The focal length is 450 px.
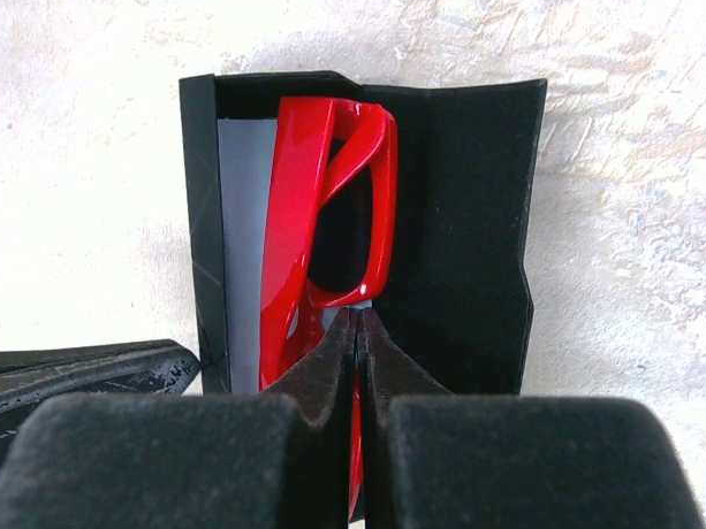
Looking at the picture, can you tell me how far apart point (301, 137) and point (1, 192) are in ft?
0.535

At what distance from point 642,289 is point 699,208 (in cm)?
2.7

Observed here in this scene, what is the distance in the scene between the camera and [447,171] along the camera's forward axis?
5.24 inches

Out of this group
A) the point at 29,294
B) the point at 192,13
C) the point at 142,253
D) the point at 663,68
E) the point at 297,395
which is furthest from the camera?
the point at 29,294

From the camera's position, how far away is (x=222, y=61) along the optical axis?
15.7cm

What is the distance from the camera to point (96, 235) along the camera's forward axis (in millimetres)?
192

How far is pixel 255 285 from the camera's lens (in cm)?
14.4

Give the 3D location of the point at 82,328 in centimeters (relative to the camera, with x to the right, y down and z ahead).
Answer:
(-12.5, 2.9, 20.8)

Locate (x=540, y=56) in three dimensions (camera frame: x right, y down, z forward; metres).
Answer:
(0.053, -0.059, 0.127)

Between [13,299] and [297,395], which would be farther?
[13,299]

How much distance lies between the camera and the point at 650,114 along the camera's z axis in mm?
122

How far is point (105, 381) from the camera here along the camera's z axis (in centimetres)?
12.9

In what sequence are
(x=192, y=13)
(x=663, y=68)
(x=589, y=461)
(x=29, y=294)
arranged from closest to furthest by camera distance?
(x=589, y=461), (x=663, y=68), (x=192, y=13), (x=29, y=294)

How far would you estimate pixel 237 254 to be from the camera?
0.142 meters

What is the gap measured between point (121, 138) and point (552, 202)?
6.27 inches

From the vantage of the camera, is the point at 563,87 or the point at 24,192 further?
the point at 24,192

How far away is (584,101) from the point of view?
12.7 cm

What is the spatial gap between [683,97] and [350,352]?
4.40 inches

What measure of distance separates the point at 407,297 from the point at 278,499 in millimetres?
115

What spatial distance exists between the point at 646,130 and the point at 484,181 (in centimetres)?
4.7

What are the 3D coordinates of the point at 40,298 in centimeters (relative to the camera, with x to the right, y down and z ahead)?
(-14.6, 1.6, 21.2)

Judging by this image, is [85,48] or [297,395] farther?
[85,48]

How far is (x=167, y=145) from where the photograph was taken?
0.562 feet
